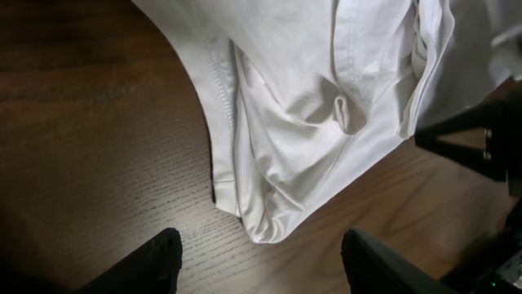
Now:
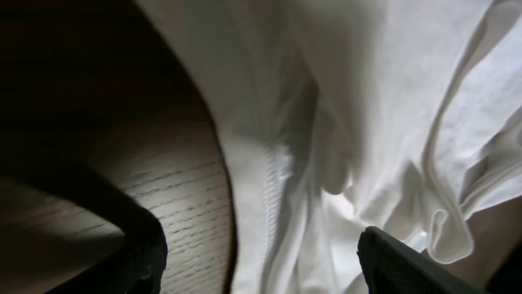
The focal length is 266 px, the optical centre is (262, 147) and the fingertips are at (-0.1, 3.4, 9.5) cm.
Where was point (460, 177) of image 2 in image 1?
[372, 86]
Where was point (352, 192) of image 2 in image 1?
[273, 94]
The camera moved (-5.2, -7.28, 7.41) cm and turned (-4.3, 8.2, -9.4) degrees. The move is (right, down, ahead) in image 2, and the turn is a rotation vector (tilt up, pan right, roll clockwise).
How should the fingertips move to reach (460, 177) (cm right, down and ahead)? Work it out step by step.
In image 1: (372, 86)
Lens distortion: small
With the camera's turn undone = (372, 86) rotated by (4.3, -8.2, 9.4) degrees = (341, 84)
Disparity in x = 341 - 460 = -119 px
Pixels from centre = 341 - 262 = 79 px
Depth = (focal length * move right - pixels from centre * move ahead) / disparity = (266 * (-5.2) - 79 * 7.41) / (-119) = (-1383.2 - 585.39) / (-119) = -1968.59 / (-119) = 16.5 cm
Right of the camera = (x - centre x) * depth / focal length = (460 - 262) * 16.5 / 266 = 12.3 cm
Down from the camera = (y - centre y) * depth / focal length = (177 - 147) * 16.5 / 266 = 1.9 cm
Offset = (right, down, depth) - fingertips = (12.3, 1.9, 16.5) - (-0.1, 3.4, 9.5) = (12.4, -1.5, 7.0) cm
Between the fingers? no
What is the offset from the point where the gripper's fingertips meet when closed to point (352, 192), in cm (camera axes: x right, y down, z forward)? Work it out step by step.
In image 1: (273, 94)
Lens distortion: small
With the camera's turn undone = (273, 94) rotated by (4.3, -8.2, 9.4) degrees = (245, 72)
Disparity in y = 72 - 192 = -120 px
Pixels from centre = 72 - 147 = -75 px
Depth = (focal length * move down - pixels from centre * move ahead) / disparity = (266 * (-7.28) - (-75) * 7.41) / (-120) = (-1936.48 - (-555.75)) / (-120) = -1380.73 / (-120) = 11.5 cm
Right of the camera = (x - centre x) * depth / focal length = (352 - 262) * 11.5 / 266 = 3.9 cm
Down from the camera = (y - centre y) * depth / focal length = (192 - 147) * 11.5 / 266 = 1.9 cm
Offset = (right, down, depth) - fingertips = (3.9, 1.9, 11.5) - (-0.1, 3.4, 9.5) = (4.0, -1.5, 2.0) cm
Between the fingers? no
